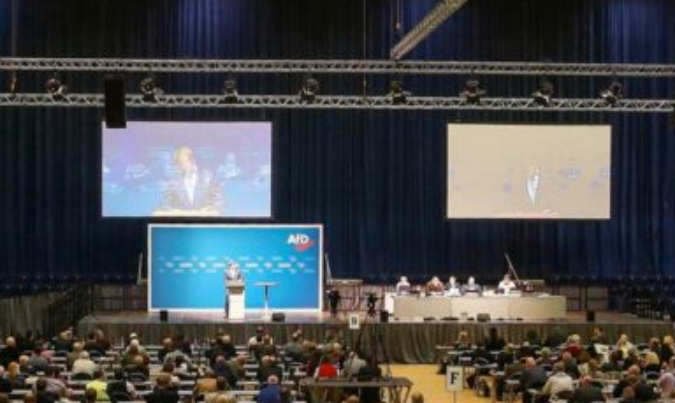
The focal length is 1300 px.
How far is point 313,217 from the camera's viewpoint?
3447 centimetres

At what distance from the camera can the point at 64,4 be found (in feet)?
111

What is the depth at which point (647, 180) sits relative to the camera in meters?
35.6

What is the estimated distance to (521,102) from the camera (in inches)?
1229

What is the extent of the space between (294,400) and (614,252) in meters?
19.9

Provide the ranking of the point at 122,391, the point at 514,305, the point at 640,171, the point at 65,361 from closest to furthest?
the point at 122,391, the point at 65,361, the point at 514,305, the point at 640,171

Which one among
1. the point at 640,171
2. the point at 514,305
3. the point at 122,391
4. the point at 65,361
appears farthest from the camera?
the point at 640,171

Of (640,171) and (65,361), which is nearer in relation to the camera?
(65,361)

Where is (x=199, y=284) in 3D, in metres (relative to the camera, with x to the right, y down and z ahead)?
(-3.44, 2.06, 32.22)

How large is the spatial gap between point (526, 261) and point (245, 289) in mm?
8226

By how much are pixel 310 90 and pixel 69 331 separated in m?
7.00

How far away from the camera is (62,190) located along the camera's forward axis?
111ft

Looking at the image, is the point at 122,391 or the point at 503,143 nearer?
the point at 122,391

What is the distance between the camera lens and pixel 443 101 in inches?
1101

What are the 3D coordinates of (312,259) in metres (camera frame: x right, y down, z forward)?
(-0.64, 1.45, 32.49)

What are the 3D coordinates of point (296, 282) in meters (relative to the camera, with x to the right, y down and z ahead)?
(-1.04, 2.02, 32.39)

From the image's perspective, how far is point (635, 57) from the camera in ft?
117

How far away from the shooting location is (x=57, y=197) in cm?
3376

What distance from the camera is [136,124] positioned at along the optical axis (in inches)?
1297

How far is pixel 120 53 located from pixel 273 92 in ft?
13.8

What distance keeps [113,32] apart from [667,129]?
49.5ft

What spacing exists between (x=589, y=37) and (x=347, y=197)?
7.85 m
